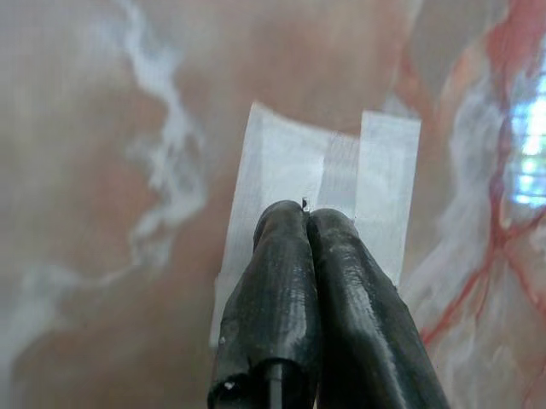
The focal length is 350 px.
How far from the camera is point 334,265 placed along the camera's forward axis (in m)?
0.066

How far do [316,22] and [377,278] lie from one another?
92 mm

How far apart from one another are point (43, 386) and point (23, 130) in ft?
0.232

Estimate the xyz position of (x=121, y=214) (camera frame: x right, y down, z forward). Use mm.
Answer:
(-44, 4, 100)

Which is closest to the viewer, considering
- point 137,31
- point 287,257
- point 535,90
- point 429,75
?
point 287,257

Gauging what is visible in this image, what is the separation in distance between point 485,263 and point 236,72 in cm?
16.6

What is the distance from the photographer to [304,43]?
0.379 ft

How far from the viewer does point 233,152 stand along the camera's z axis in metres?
0.111

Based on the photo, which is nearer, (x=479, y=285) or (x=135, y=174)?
(x=135, y=174)

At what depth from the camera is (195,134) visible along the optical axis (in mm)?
105

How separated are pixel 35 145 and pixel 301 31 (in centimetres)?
8.7

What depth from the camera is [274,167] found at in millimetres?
118

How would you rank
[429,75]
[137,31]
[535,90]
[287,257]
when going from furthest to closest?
1. [535,90]
2. [429,75]
3. [137,31]
4. [287,257]

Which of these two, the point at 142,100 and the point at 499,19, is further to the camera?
the point at 499,19

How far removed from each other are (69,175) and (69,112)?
0.017 meters

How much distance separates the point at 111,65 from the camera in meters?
0.092

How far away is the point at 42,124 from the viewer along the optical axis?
0.087m

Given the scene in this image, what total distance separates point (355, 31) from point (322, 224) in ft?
0.243

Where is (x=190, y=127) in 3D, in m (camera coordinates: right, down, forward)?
(-0.025, -0.022, 0.105)

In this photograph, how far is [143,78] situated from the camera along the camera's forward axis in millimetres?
97

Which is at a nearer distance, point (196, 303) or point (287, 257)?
point (287, 257)

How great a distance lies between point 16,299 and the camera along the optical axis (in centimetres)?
9.0

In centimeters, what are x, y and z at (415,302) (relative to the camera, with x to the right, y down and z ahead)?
(6.9, 5.0, 16.2)
